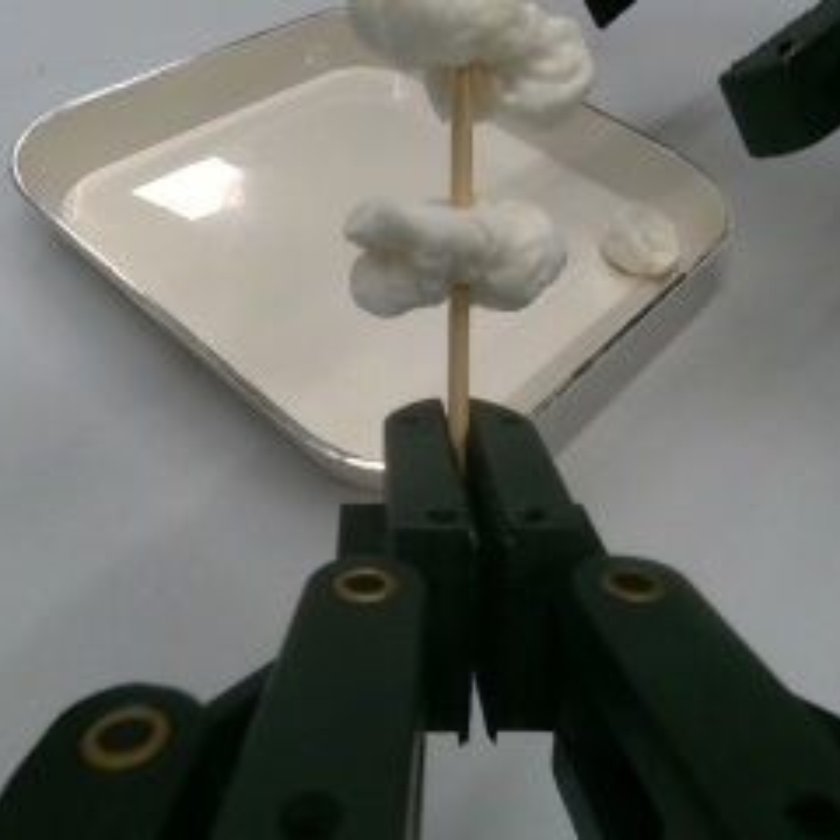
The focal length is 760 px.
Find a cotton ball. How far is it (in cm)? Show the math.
Pixel: (642, 236)
Edges: (604, 227), (677, 252)
Span in the image = √((677 − 604)² + (252 − 227)²) = 77 px
Actual span ≈ 2.1 cm
Depth = focal length × actual span / span in the image = 760 × 2.1 / 77 = 20.7 cm
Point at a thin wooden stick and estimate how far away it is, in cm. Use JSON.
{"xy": [456, 428], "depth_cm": 9.8}
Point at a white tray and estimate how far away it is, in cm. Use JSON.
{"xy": [197, 173], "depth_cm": 21.9}
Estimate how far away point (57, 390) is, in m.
0.17
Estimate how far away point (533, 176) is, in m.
0.23
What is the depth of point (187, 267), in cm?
19.5
